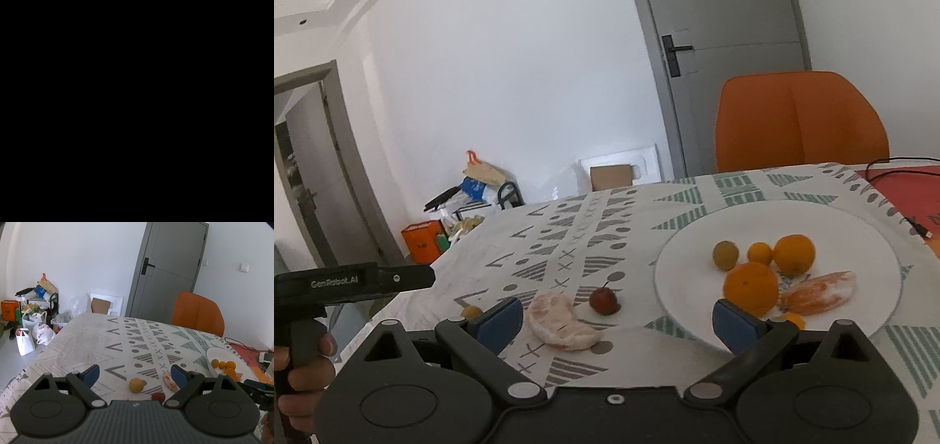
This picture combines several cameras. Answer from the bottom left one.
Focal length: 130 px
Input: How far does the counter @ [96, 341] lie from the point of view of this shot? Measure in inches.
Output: 12.8 inches
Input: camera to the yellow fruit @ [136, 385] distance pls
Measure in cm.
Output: 21.3 centimetres
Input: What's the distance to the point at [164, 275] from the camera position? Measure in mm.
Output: 1544 millimetres
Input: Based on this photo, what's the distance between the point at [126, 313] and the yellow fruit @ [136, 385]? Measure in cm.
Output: 160.0 centimetres
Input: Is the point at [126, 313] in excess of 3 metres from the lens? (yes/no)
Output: no
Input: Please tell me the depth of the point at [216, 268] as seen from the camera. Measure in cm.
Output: 116.6 centimetres
